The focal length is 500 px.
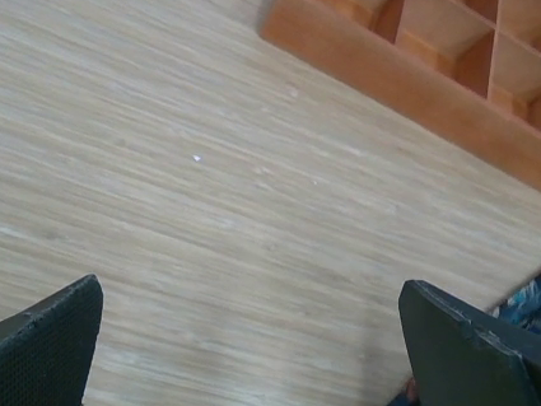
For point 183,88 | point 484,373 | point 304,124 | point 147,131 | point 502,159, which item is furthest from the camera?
point 502,159

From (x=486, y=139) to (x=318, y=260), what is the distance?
0.181 metres

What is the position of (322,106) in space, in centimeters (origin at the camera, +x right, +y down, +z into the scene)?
(3.8, -7.1, 37.3)

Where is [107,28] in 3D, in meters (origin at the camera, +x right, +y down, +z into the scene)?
(-0.105, -0.112, 0.327)

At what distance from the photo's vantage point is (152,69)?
1.076 ft

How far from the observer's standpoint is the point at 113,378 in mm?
248

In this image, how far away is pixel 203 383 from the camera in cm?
26.4

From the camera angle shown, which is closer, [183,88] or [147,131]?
[147,131]

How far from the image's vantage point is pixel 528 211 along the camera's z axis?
0.416m

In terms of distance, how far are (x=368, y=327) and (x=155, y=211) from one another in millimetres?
151

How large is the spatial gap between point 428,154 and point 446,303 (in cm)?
29.5

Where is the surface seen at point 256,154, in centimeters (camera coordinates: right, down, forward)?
(-0.9, -3.2, 33.4)

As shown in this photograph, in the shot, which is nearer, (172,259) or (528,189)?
(172,259)

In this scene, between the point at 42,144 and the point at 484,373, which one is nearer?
the point at 484,373

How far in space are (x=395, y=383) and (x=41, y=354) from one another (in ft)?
0.828

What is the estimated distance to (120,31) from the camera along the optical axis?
0.330 m

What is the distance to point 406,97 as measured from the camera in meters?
0.385

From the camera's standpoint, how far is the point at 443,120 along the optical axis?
0.393 metres

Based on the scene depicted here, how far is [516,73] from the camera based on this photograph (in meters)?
0.441

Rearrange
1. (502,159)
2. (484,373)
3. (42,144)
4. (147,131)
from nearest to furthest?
(484,373)
(42,144)
(147,131)
(502,159)

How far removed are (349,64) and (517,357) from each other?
12.38 inches

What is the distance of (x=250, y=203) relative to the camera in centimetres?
31.8

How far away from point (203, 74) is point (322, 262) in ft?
0.491
